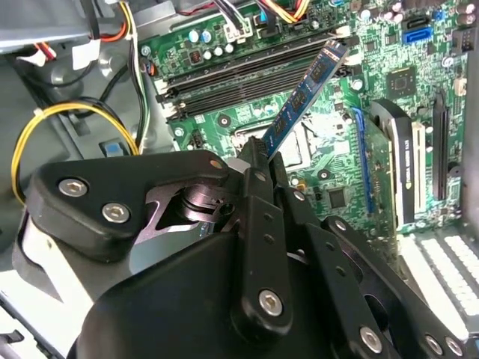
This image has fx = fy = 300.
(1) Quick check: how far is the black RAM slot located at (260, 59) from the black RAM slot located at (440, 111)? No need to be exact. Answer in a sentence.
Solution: A string stretched from the black RAM slot located at (260, 59) to the black RAM slot located at (440, 111) would measure 147mm.
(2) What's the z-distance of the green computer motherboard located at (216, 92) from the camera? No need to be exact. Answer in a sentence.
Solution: The green computer motherboard located at (216, 92) sits 247mm from the camera.
